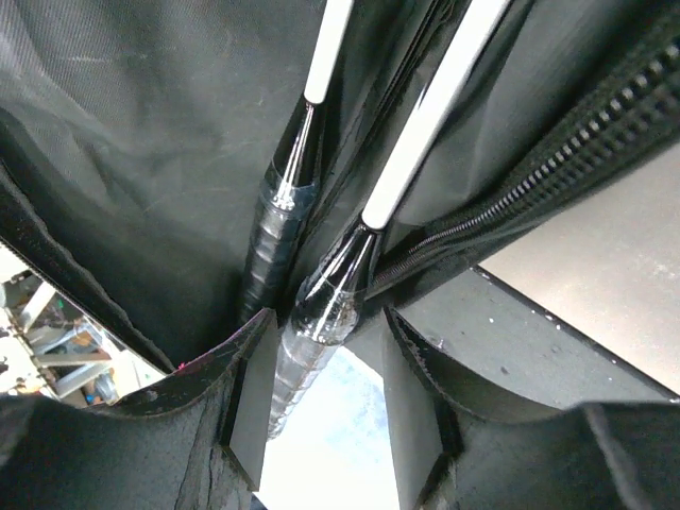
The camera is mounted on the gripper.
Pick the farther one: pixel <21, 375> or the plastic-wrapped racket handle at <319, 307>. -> pixel <21, 375>
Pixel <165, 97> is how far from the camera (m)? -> 0.123
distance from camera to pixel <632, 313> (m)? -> 0.160
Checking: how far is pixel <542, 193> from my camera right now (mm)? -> 124
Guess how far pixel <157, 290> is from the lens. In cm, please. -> 20.9
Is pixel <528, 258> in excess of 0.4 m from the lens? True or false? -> false
